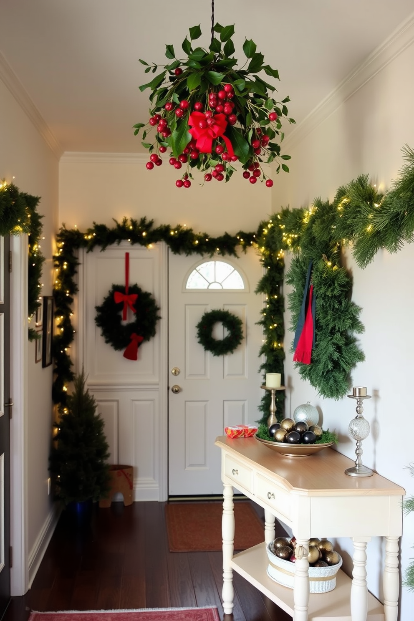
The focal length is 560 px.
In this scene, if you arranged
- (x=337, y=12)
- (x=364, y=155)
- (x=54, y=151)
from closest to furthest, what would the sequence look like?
1. (x=337, y=12)
2. (x=364, y=155)
3. (x=54, y=151)

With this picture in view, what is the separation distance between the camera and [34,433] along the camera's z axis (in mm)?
3678

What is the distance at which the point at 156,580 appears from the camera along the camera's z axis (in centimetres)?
332

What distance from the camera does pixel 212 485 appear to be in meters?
4.86

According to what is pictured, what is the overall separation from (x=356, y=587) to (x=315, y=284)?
5.00 ft

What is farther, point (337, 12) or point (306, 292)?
point (306, 292)

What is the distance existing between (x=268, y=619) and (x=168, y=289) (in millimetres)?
2715

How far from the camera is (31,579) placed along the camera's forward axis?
3.31 meters

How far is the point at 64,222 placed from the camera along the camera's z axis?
4.73 m

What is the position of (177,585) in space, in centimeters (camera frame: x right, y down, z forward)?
(-17, 161, 327)

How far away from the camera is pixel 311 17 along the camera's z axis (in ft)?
8.17

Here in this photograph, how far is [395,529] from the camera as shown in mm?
2369

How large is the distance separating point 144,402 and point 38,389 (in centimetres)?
119

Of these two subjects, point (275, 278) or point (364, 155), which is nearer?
point (364, 155)

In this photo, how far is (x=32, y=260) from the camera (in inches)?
134

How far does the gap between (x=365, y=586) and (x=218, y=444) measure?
3.48 feet

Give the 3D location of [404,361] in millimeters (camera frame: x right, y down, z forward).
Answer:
(870, 223, 2459)

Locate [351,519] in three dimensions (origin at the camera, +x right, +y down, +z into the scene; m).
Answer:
(0.61, 0.88, 2.36)

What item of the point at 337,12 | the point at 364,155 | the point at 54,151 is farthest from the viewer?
the point at 54,151

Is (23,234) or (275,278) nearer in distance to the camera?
(23,234)

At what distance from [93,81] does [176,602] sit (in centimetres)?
297

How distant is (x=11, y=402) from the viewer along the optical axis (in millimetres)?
3125

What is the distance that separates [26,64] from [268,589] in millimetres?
2958
